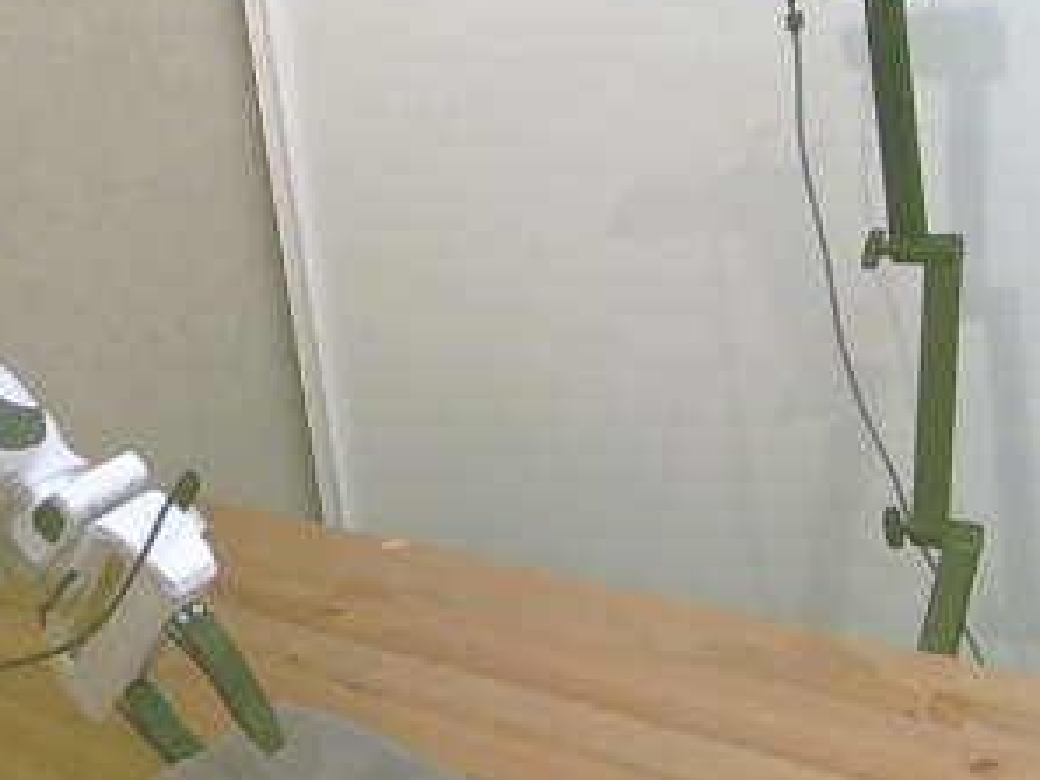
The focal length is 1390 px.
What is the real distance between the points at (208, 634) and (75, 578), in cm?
9.8
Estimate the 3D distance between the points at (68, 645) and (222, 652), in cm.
14.6
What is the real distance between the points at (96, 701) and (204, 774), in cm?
9.3
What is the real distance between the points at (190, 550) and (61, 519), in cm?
8.4
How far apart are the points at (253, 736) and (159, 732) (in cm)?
10.2
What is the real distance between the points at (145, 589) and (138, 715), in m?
0.12
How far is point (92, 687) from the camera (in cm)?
92.8
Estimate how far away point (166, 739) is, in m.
0.90
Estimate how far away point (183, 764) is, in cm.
90.0
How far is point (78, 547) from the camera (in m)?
0.85
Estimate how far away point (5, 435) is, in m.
0.83
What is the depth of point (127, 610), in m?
0.86
